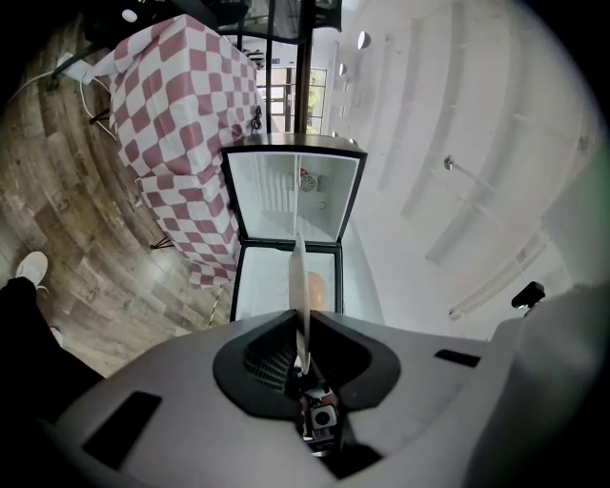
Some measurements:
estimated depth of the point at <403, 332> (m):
0.062
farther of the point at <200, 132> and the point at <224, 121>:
point at <224, 121>
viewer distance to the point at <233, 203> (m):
0.519
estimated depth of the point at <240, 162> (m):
0.459
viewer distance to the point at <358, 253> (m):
2.700
